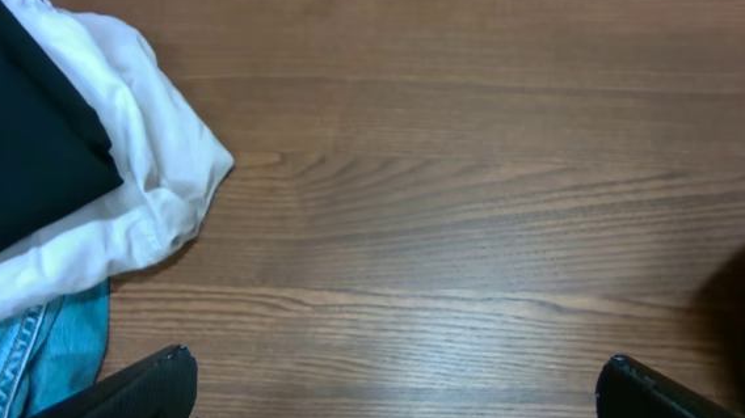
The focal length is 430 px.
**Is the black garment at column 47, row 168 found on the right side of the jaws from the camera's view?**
no

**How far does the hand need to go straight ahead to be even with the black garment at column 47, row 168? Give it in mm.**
161

